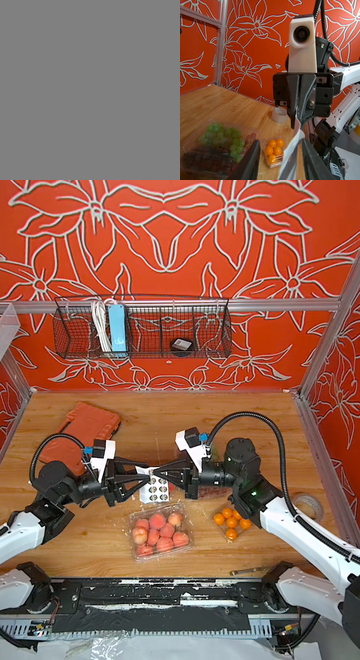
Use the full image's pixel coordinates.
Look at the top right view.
need to line up on the grape box @ 215,148, how much each way
In inches, please. Leave out the unit. Positive means right and up.

(-7, -7)

Would moving the gripper 8.3 in in its pointing direction leave it still before the grape box @ 215,148? Return a boolean.

False

